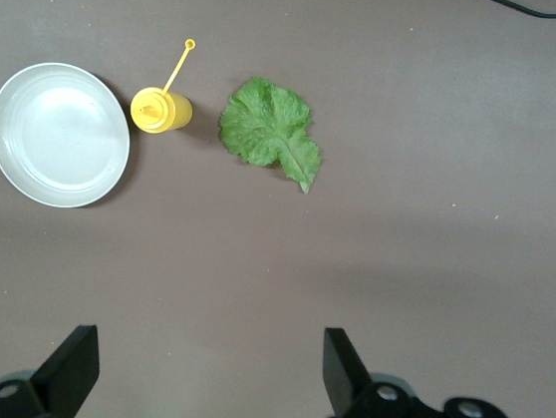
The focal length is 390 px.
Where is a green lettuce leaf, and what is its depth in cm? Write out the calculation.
Location: (264, 120)
Edges: (227, 105), (319, 152)
Span in the image = sqrt((319 - 227)**2 + (152 - 105)**2) = 103 px
Actual span ~ 14.2 cm
Depth = focal length * actual span / span in the image = 390 * 14.2 / 103 = 53.8 cm
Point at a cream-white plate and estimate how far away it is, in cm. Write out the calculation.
Location: (59, 129)
Edges: (6, 82), (111, 188)
Span in the image = sqrt((111 - 6)**2 + (188 - 82)**2) = 149 px
Actual span ~ 19.9 cm
Depth = focal length * actual span / span in the image = 390 * 19.9 / 149 = 52.1 cm
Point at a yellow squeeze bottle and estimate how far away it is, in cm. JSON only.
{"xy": [160, 110], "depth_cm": 39.2}
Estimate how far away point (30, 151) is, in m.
0.552
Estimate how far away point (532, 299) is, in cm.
57.3
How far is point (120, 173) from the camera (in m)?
0.535
